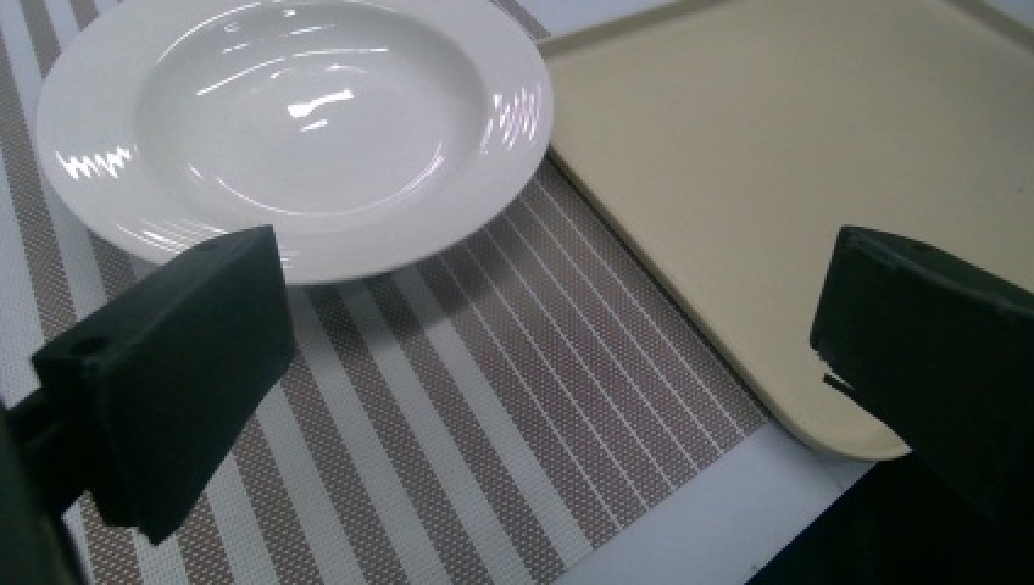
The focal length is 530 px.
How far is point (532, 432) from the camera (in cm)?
19.8
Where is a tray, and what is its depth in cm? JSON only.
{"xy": [769, 120], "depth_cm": 30.2}
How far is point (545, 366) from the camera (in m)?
0.212
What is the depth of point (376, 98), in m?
0.272
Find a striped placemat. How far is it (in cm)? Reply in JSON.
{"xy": [503, 398], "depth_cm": 20.4}
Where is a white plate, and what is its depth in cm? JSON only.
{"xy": [340, 120], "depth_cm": 26.1}
